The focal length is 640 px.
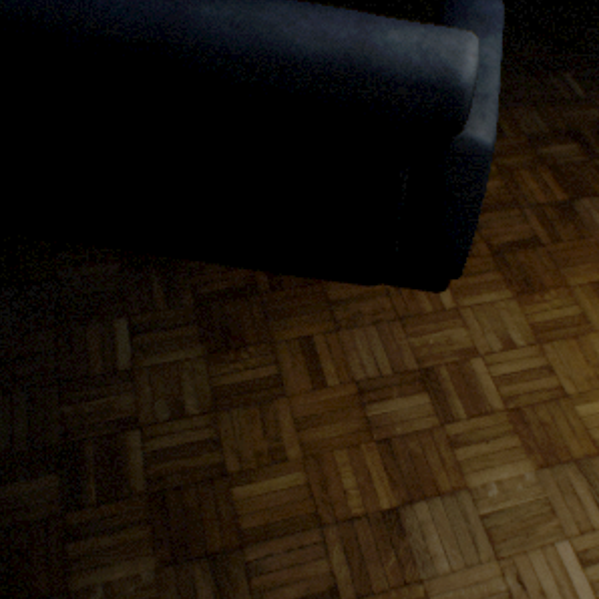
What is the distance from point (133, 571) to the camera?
6.24 feet

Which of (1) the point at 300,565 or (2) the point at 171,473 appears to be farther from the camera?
(2) the point at 171,473

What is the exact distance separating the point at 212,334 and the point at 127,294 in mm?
391

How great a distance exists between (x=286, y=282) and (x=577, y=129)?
6.03ft

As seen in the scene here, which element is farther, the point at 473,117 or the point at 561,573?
the point at 473,117

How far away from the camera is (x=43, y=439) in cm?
221

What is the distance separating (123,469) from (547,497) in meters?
1.40

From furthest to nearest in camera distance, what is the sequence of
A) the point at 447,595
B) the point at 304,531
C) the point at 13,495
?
the point at 13,495 > the point at 304,531 > the point at 447,595

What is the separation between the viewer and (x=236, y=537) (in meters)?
1.95

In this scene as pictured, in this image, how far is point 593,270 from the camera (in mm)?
2662

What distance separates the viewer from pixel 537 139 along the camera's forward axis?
3268 millimetres

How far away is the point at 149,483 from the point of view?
209 centimetres

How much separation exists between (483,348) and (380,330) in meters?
0.40

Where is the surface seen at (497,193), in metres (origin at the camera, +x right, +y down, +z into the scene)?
(0.94, -0.49, 3.00)

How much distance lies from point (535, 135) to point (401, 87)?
1.66m

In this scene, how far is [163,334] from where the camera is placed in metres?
2.49

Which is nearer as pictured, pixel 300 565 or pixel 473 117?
pixel 300 565

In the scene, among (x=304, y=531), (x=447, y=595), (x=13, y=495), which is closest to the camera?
(x=447, y=595)

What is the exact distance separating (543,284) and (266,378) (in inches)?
48.2

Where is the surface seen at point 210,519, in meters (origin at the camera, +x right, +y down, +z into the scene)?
(-0.27, 0.69, 2.00)

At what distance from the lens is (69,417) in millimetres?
2268

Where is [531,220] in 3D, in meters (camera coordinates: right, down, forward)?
(1.06, -0.36, 2.88)

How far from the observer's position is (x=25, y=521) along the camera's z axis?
2024 millimetres
